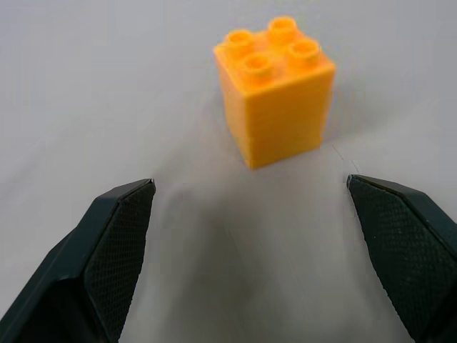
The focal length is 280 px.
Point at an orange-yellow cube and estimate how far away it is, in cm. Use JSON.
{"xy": [276, 74], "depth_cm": 9.2}
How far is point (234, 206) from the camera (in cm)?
11.2
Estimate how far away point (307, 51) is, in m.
0.094
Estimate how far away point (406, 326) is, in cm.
6.7
